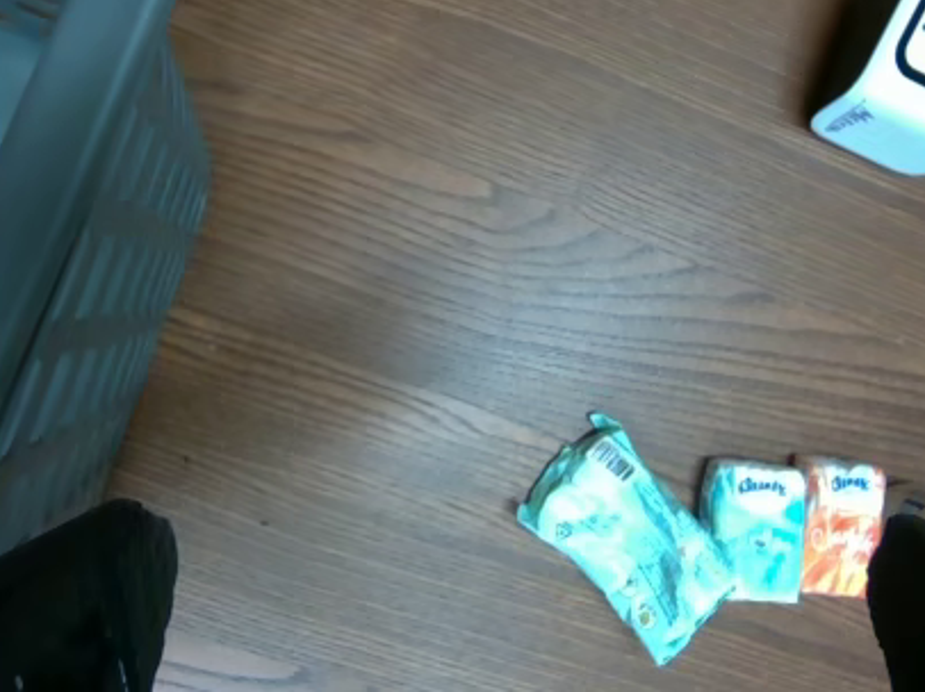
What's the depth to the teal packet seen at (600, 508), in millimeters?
about 407 mm

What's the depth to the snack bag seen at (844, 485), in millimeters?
about 429 mm

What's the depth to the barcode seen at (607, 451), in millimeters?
about 410 mm

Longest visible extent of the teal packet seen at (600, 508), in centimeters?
about 11.7 cm

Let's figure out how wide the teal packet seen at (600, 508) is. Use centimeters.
about 6.5 cm

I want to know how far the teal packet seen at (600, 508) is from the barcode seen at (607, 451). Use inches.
about 1.2 in

